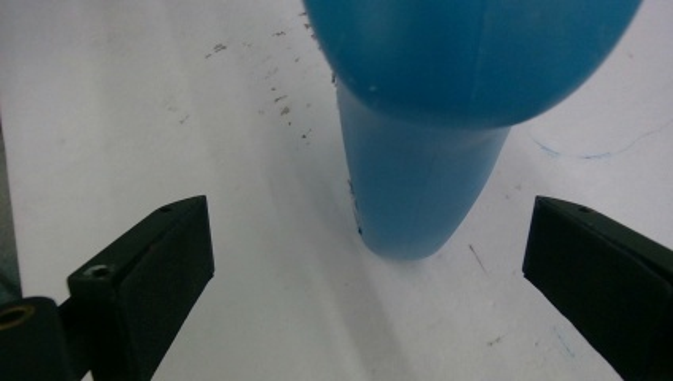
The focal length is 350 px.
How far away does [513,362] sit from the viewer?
0.514 ft

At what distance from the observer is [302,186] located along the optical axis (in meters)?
0.198

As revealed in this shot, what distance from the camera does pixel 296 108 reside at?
217 millimetres

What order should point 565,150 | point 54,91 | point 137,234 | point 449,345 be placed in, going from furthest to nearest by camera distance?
point 54,91, point 565,150, point 449,345, point 137,234

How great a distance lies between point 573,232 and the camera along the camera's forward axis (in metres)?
0.079

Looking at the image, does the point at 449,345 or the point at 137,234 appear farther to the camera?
the point at 449,345

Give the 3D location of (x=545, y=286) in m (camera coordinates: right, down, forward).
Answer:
(0.054, 0.025, 0.089)

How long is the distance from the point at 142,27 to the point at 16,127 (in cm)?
11.1

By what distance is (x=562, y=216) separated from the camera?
0.083 metres

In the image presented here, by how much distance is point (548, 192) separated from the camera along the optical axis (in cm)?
18.1

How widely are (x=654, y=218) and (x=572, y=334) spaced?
0.241 feet

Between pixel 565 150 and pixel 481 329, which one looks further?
pixel 565 150

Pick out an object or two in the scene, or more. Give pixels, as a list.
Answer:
- bottle (429,159)

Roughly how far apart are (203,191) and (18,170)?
0.439 feet

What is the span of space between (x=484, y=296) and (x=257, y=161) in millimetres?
144

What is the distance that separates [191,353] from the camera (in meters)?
0.175

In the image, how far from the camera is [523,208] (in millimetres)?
180

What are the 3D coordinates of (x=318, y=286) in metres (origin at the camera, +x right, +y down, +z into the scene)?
(-0.009, 0.050, 0.179)
